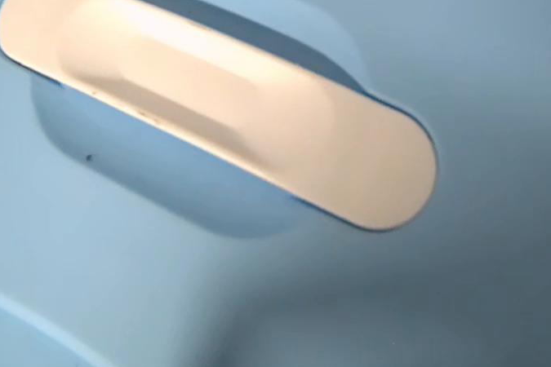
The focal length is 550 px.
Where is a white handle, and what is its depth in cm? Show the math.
Location: (219, 100)
Edge pixels: (194, 145), (244, 42)
Size in pixels = √((244 - 194)² + (145 - 42)²) = 114 px
Physical size ≈ 2.4 cm
Depth = focal length × physical size / size in pixels = 550 × 2.4 / 114 = 11.6 cm
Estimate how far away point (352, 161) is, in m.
0.11
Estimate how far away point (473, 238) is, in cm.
10.3
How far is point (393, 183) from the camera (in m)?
0.11
